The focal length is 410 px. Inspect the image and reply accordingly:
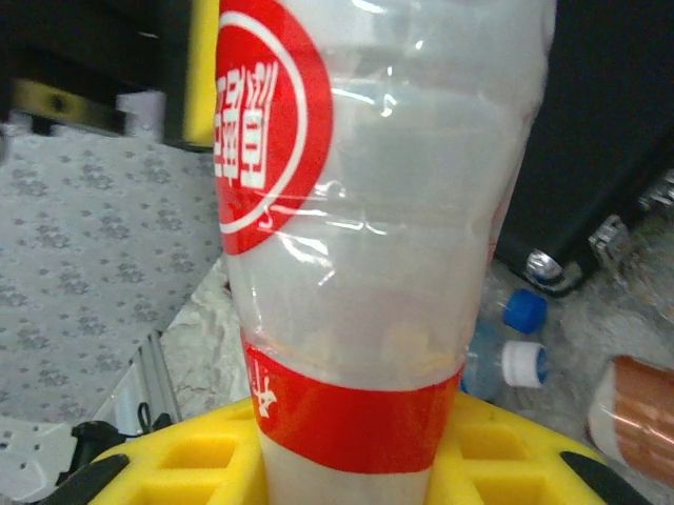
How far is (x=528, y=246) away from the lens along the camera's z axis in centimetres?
28.8

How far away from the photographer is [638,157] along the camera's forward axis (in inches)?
10.60

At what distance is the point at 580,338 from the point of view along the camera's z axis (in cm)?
29.8

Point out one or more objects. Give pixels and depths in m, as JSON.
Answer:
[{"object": "blue cap", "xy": [522, 310], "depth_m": 0.299}, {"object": "white cap", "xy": [521, 364], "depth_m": 0.272}]

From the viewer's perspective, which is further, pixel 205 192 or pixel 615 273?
pixel 205 192

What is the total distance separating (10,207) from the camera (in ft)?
1.939

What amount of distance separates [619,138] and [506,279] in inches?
4.93

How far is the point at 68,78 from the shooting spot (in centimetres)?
13.1

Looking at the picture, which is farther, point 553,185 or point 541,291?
point 541,291

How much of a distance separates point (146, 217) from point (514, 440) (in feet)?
2.380

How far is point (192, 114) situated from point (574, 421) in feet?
0.981

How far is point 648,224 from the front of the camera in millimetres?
304

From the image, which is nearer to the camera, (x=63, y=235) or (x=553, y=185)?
(x=553, y=185)

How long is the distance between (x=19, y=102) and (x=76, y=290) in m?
0.673

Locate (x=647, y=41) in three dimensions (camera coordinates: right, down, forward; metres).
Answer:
(0.229, -0.157, 0.303)

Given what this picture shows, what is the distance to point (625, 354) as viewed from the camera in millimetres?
276

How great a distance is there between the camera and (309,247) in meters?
0.055

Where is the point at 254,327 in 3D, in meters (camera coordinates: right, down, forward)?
(-0.013, 0.011, 0.061)
